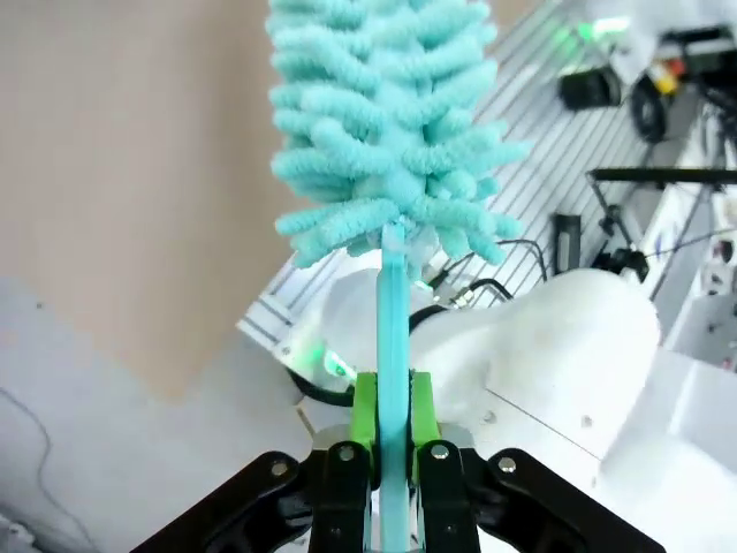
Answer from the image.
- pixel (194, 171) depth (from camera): 0.349 metres
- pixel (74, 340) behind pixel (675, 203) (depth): 0.183 metres
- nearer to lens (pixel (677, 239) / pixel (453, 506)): Pixel (453, 506)
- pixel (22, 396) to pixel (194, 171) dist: 1.074 metres
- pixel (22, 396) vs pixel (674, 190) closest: Pixel (674, 190)
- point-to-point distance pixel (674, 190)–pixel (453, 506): 0.960 metres
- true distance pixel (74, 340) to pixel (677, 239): 1.521 metres
